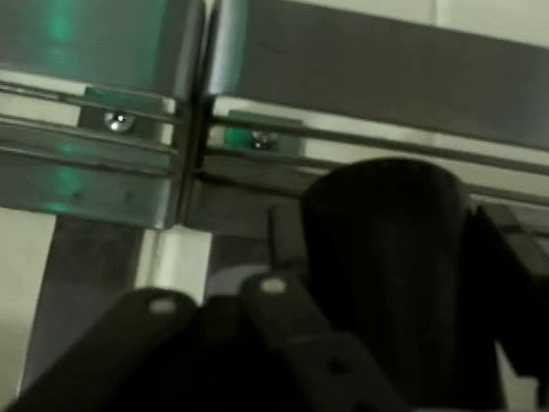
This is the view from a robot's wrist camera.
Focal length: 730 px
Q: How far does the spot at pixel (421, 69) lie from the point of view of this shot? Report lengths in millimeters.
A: 146 millimeters
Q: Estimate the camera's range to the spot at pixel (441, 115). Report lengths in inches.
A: 5.6 inches
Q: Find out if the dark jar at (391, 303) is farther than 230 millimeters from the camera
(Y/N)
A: N
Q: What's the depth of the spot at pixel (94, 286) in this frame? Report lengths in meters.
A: 0.205 meters
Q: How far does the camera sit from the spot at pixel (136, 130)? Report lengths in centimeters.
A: 21.9 centimeters
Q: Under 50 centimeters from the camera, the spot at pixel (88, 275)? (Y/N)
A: Y
